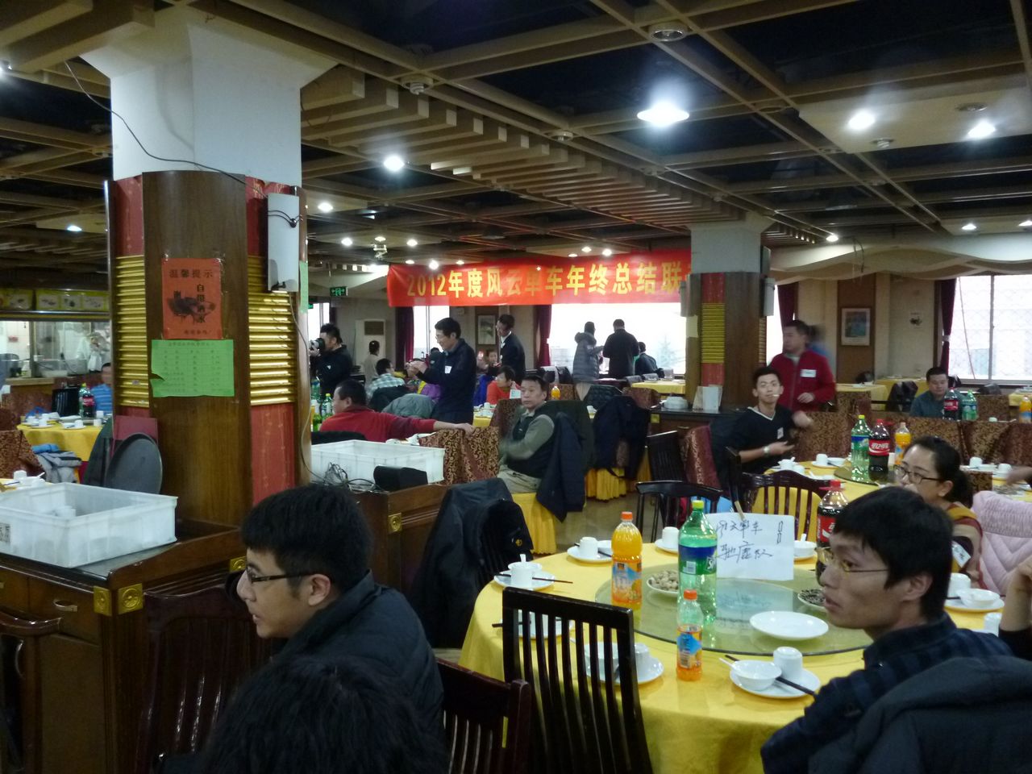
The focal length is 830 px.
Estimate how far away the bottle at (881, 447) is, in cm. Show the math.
Edges: (879, 419), (879, 482)
Physical size ≈ 34.6 cm
Size in the image = 482 − 419 = 63 px
Distance = focal length × physical size / size in the image = 830 × 34.6 / 63 = 455.8 cm
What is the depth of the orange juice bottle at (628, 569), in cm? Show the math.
Edges: (626, 511), (626, 608)
Physical size ≈ 28.1 cm
Size in the image = 608 − 511 = 97 px
Distance = focal length × physical size / size in the image = 830 × 28.1 / 97 = 240.4 cm
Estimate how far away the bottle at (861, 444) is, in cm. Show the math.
Edges: (860, 413), (859, 482)
Physical size ≈ 37.0 cm
Size in the image = √((860 − 859)² + (482 − 413)²) = 69 px
Distance = focal length × physical size / size in the image = 830 × 37.0 / 69 = 445.1 cm
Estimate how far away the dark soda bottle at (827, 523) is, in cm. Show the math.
Edges: (844, 496), (816, 578)
Physical size ≈ 27.9 cm
Size in the image = √((844 − 816)² + (578 − 496)²) = 87 px
Distance = focal length × physical size / size in the image = 830 × 27.9 / 87 = 266.2 cm
